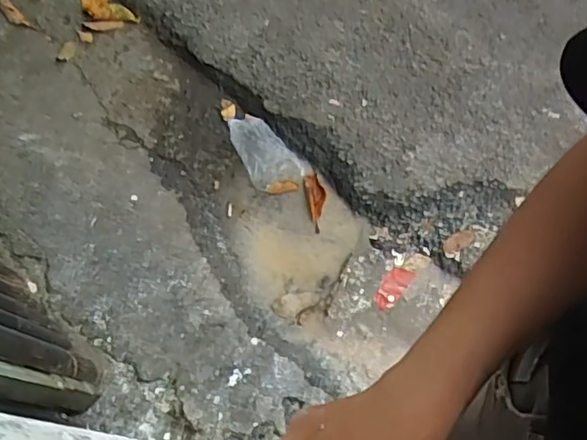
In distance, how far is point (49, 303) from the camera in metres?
1.326

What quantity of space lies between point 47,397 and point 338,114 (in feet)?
3.146

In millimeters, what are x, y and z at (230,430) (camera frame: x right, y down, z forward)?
(-129, 435, 1200)

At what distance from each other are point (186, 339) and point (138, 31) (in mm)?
944

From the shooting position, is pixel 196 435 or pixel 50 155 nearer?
pixel 196 435

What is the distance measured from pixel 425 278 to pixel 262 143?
51.8cm

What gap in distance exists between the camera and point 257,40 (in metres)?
1.638

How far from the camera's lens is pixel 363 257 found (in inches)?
55.01

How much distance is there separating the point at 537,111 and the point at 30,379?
1.297 metres

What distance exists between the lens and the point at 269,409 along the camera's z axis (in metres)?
1.237

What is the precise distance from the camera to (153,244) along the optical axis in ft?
4.649

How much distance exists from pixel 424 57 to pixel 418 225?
49.1 cm

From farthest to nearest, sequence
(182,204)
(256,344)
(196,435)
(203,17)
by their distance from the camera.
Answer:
(203,17)
(182,204)
(256,344)
(196,435)

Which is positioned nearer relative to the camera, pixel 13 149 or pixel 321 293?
pixel 321 293

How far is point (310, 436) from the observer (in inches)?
12.29

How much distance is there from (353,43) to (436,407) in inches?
56.96

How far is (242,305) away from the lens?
1360 millimetres

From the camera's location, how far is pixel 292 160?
1473mm

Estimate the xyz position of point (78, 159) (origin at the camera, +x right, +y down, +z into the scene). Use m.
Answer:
(-0.570, -0.162, 1.534)

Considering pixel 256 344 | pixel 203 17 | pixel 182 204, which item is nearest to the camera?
pixel 256 344

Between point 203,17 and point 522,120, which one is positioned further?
point 203,17

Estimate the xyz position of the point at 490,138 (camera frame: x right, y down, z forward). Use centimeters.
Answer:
(49.6, -20.4, 147.1)

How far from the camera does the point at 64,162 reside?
152.4 centimetres
